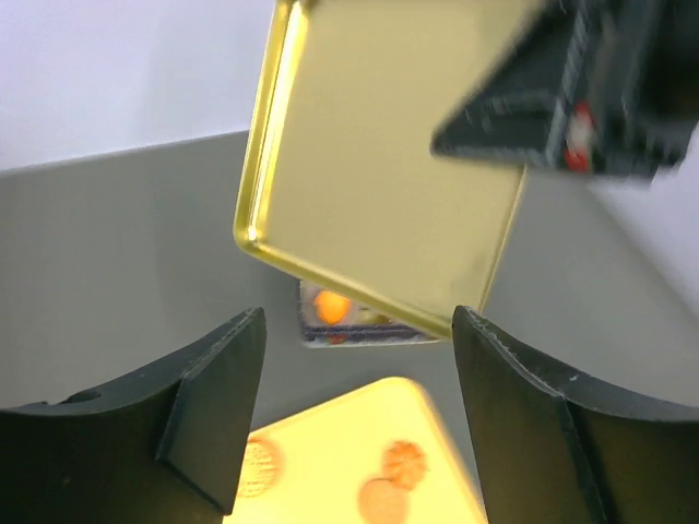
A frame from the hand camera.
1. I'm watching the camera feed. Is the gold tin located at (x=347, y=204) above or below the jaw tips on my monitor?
above
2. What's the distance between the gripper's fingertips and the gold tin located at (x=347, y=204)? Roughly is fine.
12 cm
